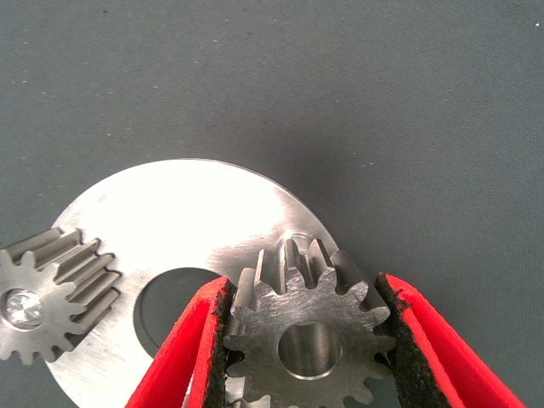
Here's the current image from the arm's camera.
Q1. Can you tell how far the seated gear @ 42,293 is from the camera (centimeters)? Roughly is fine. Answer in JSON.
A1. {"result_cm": 11}

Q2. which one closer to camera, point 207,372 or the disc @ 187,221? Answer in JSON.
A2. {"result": "point 207,372"}

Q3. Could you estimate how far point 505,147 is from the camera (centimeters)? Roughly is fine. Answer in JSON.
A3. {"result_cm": 13}

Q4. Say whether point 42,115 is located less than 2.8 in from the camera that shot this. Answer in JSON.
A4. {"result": false}

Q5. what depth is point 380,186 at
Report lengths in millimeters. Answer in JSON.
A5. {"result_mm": 135}

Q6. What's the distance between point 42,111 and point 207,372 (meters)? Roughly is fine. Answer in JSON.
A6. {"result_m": 0.13}

